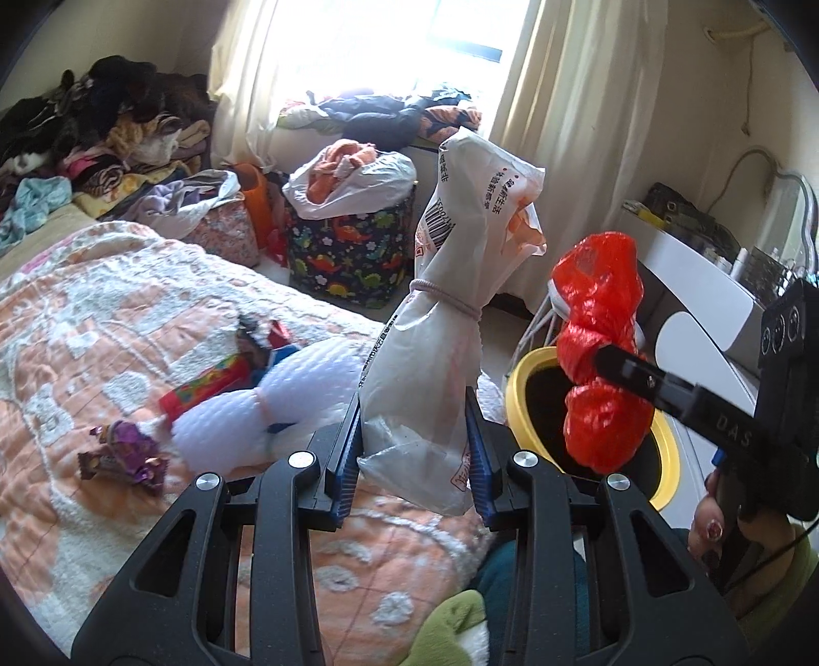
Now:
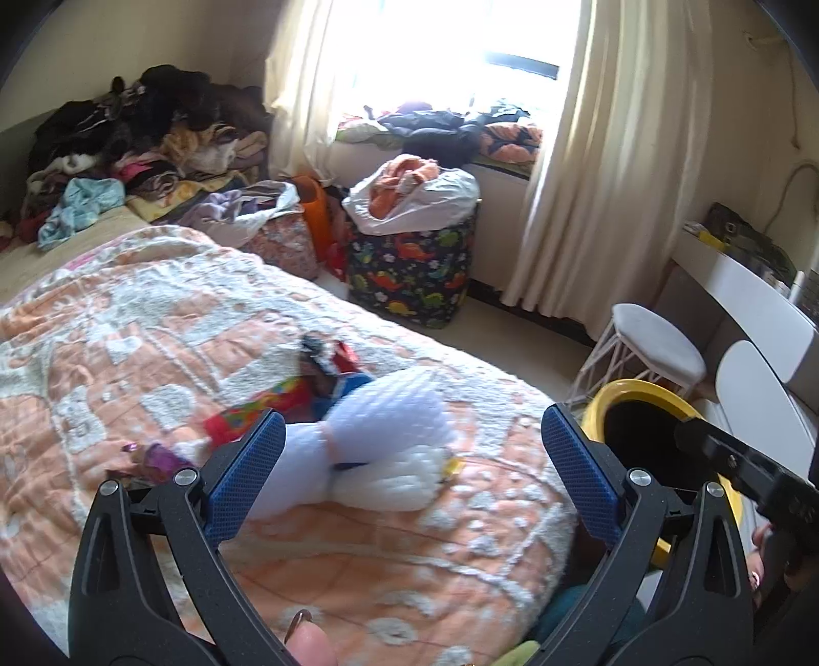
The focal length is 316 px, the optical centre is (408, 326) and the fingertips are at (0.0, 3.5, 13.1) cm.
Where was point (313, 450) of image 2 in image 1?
[249, 412]
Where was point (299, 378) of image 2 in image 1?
[238, 355]
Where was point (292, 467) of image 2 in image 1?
[232, 430]
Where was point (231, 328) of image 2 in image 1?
[178, 316]
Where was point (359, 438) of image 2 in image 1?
[287, 399]
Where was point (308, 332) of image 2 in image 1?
[247, 314]
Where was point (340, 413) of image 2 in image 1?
[270, 379]
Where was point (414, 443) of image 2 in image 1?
[335, 402]
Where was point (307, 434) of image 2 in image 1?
[244, 399]
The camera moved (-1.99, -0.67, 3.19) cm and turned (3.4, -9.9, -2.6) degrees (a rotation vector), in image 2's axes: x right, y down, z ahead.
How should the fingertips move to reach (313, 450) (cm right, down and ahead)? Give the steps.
In image 1: (249, 412)
Lens distortion: significant, but it mostly cancels in the depth
Corrected for the turn = (249, 412) rotated by (-3.4, 9.9, 2.6) degrees = (307, 420)
Disparity in y = 420 - 450 = -30 px
Pixels from centre = 420 - 326 = 94 px
Depth = (focal length * move down - pixels from centre * move ahead) / disparity = (316 * (-0.67) - 94 * 3.19) / (-30) = (-211.72 - 299.86) / (-30) = -511.58 / (-30) = 17.1 cm
Right of the camera ~ -5.7 cm
Down from the camera ~ 7.4 cm
From the fingertips = (right, down, depth) - fingertips = (-5.7, 7.4, 17.1) - (0.0, 3.5, 13.1) = (-5.7, 3.9, 4.0) cm
Would the fingertips close on that exact spot? no
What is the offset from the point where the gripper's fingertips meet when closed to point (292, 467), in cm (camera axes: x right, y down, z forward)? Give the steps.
In image 1: (232, 430)
Lens distortion: too large to triangulate
Depth ~ 15.5 cm
Right of the camera ~ -6.5 cm
Down from the camera ~ 7.9 cm
From the fingertips = (right, down, depth) - fingertips = (-6.5, 7.9, 15.5) - (0.0, 3.5, 13.1) = (-6.5, 4.4, 2.4) cm
Would the fingertips close on that exact spot? no
